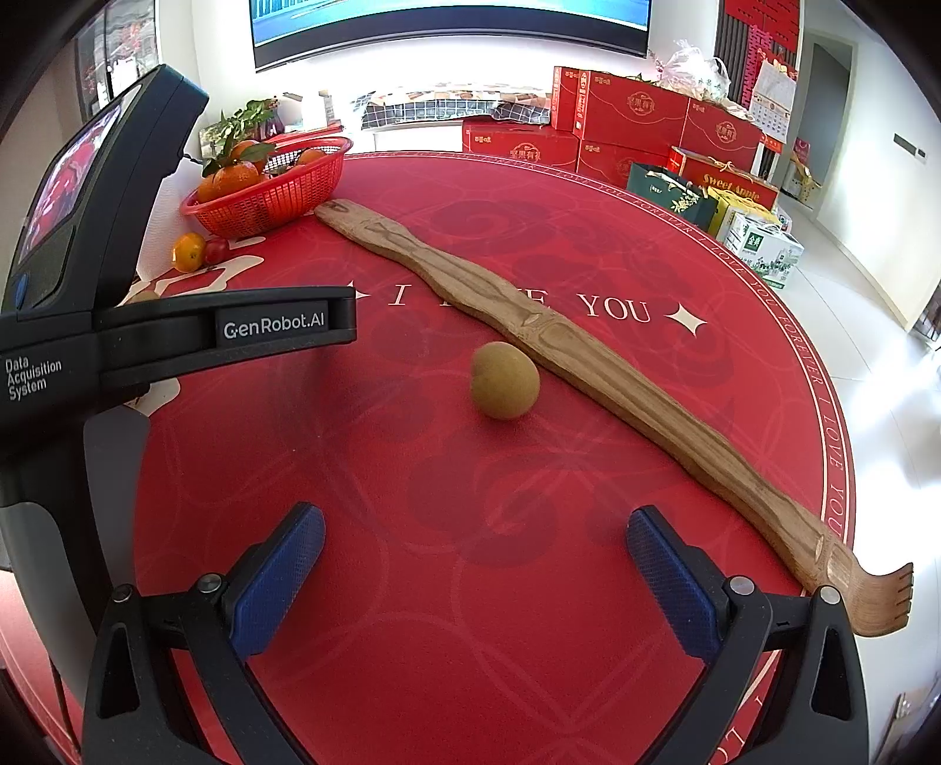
true distance the small round tan-green longan-like fruit @ <504, 375> to the long wooden back scratcher @ <560, 346> = 1.6 in
the small round tan-green longan-like fruit @ <504, 375> grasp width = 0.9 in
farther item, the small round tan-green longan-like fruit @ <504, 375> vs the long wooden back scratcher @ <560, 346> = the long wooden back scratcher
